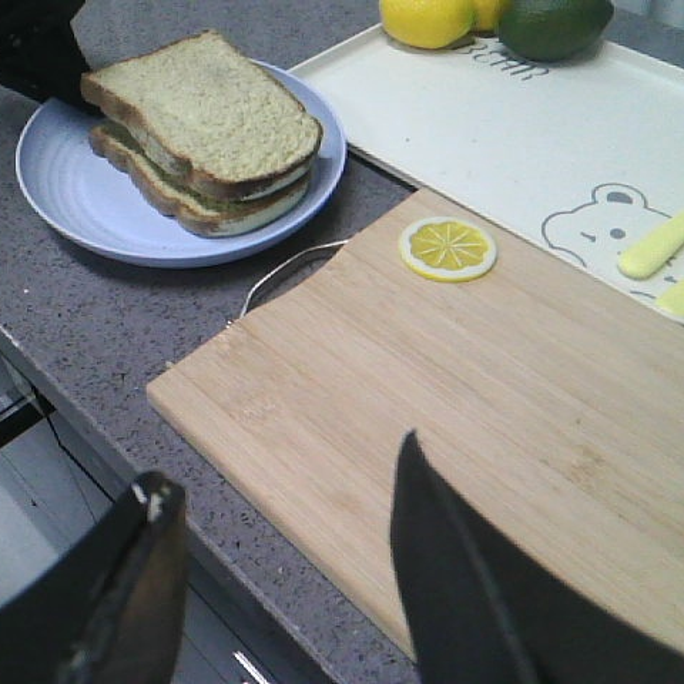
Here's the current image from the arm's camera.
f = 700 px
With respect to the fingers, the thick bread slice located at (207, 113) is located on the left.
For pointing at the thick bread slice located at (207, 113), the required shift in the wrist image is up.
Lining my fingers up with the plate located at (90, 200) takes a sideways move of 0.13 meters left.
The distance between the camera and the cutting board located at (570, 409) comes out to 0.35 meters.
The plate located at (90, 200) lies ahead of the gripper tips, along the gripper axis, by 0.39 meters.
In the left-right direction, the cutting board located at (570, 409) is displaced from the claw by 0.14 meters right.
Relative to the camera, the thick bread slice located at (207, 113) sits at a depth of 0.47 meters.
